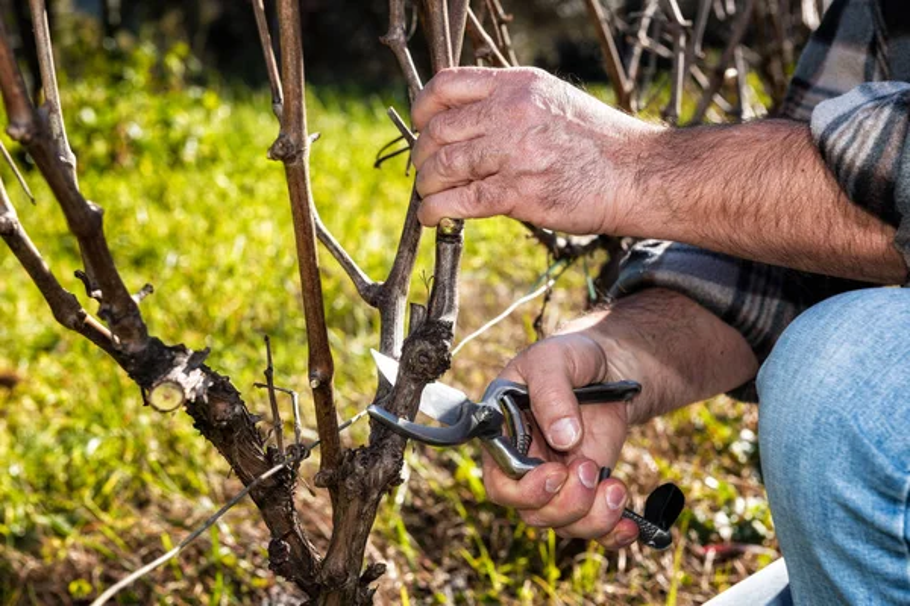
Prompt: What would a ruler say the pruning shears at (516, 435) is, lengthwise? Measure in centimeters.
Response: approx. 20.0 cm

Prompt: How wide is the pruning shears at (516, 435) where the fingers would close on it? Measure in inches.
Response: approx. 2.1 in

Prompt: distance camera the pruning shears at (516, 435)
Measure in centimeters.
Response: approx. 97.0 cm

